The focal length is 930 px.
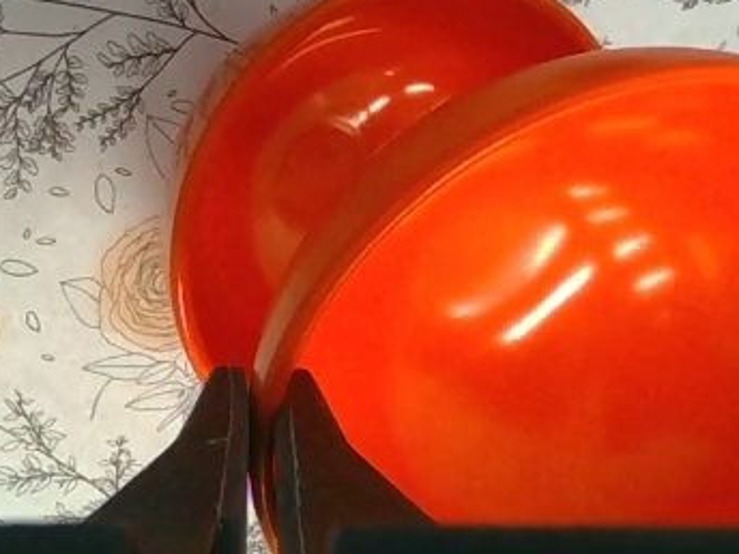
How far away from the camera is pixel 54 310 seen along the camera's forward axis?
225mm

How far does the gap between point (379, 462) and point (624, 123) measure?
0.073 m

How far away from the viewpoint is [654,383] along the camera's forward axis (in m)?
0.182

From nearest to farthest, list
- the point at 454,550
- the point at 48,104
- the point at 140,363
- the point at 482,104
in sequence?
1. the point at 454,550
2. the point at 482,104
3. the point at 48,104
4. the point at 140,363

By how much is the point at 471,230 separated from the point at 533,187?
0.013 metres

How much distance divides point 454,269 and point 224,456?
0.267 ft

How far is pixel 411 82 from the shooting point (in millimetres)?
189

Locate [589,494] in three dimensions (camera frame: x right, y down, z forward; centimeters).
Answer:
(4.1, 4.2, 18.1)

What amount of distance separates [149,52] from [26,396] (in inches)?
3.64

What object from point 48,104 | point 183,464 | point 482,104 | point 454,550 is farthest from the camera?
point 48,104

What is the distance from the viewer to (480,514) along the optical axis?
17.6 centimetres

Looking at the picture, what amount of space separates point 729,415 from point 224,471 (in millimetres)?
116

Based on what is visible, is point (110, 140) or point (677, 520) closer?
point (677, 520)

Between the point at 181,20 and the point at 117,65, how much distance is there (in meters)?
0.019

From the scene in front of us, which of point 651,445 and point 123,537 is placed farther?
point 651,445

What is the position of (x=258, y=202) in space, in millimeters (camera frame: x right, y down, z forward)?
(-23, -15, 189)

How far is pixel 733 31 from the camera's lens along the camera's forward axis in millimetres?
298

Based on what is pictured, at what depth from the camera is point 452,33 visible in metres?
0.177

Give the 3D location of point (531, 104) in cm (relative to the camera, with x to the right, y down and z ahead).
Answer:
(2.0, -2.1, 11.6)

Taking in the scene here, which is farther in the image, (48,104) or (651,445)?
(48,104)

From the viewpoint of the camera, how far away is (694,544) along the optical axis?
0.036 metres

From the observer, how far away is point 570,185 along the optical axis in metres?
0.167

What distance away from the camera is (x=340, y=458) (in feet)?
0.334
